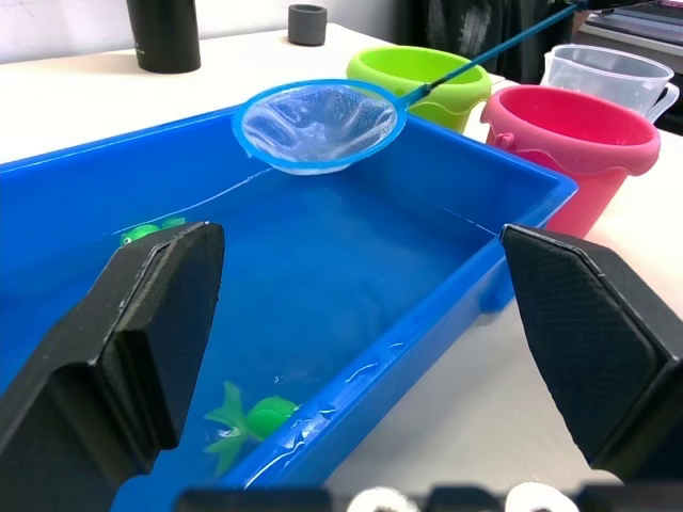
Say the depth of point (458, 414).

Looks like 20 cm.

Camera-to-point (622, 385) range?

Roughly 6 cm.

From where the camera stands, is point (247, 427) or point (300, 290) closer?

Point (247, 427) sits closer.

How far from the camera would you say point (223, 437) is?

Point (223, 437) sits about 17 cm away.

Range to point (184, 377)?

Estimated at 7 cm.

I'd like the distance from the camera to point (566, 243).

8 cm.

